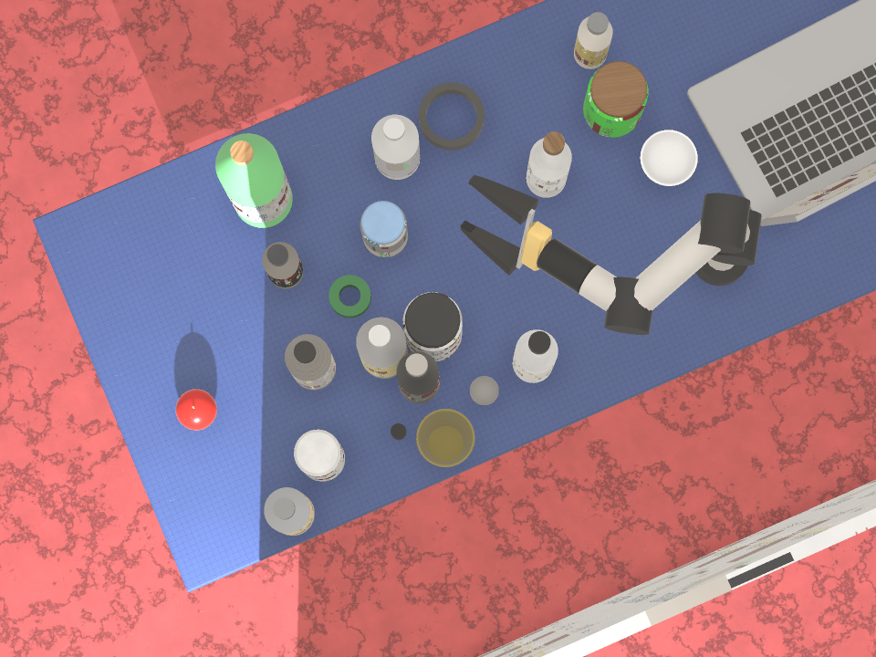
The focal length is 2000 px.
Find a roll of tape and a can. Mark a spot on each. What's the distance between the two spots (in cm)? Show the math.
Roll of tape: at (460, 91), depth ~ 298.0 cm
Can: at (319, 455), depth ~ 280.5 cm
Gap across the image ~ 56.7 cm
Depth gap = 298.0 - 280.5 = 17.5 cm
Distance = sqrt(gap across the image**2 + depth gap**2) = sqrt(56.7**2 + 17.5**2) = 59.3 cm
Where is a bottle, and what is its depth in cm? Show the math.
Pixel: (535, 356)
Edge pixels: (514, 349), (554, 362)
Size in the image = sqrt((554 - 514)**2 + (362 - 349)**2) = 42 px
Real size ~ 5.9 cm
Distance from the camera = focal length * real size / size in the image = 2000 * 5.9 / 42 = 281.0 cm
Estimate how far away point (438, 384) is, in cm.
287.3
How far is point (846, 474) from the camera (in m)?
3.675
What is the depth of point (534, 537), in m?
3.663
